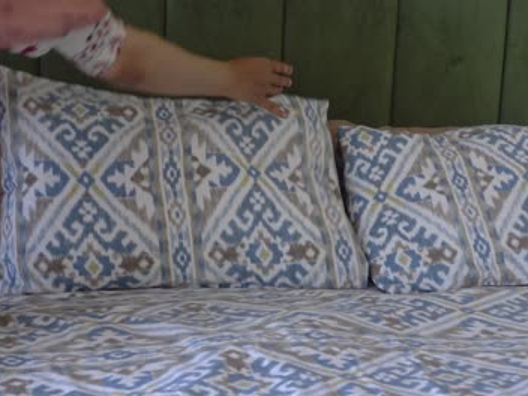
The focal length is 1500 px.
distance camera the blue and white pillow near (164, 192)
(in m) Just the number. 2.86
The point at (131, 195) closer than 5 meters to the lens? Yes
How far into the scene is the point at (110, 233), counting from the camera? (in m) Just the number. 2.81
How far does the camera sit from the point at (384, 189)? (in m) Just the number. 3.01
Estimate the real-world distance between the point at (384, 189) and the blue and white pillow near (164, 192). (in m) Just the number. 0.46
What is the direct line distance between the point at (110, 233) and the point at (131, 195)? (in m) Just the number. 0.08
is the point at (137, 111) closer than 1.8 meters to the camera No
